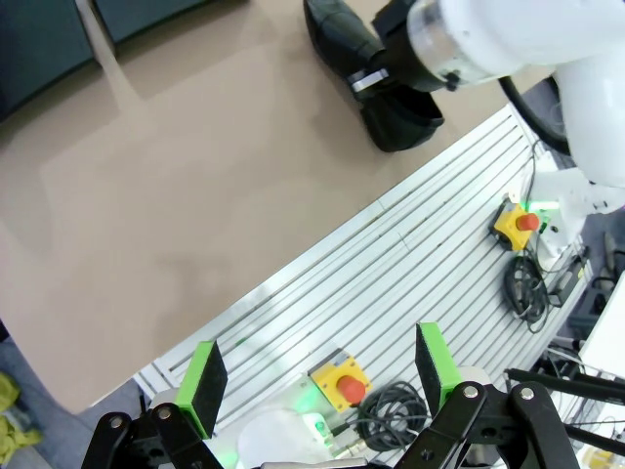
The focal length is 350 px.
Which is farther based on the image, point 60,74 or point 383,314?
point 383,314

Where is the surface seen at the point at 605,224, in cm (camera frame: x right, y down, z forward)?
(225.1, -12.7, 207.2)

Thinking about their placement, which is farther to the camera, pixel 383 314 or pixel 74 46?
pixel 383 314

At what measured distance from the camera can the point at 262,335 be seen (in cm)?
57.3

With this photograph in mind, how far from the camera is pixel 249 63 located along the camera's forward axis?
17.31 inches

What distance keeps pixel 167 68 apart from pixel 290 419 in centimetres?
55.7

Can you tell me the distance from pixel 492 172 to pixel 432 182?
0.185 metres

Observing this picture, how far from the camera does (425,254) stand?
2.197 feet

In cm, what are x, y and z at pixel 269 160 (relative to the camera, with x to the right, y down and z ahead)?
(-5.8, -10.2, 44.5)

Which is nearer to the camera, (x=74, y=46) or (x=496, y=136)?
(x=74, y=46)

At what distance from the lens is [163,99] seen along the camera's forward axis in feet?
1.328

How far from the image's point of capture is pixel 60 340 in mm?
354

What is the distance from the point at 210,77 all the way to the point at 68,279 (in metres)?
0.318

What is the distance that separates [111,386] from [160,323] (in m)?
0.111

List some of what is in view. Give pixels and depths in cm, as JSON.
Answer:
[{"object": "held shoe", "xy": [389, 119], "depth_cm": 41.9}, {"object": "slotted aluminium rail", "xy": [391, 283], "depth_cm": 64.6}]

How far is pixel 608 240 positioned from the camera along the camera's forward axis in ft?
6.640

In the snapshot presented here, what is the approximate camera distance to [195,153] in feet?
1.367

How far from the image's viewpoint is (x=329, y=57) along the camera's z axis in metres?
0.439
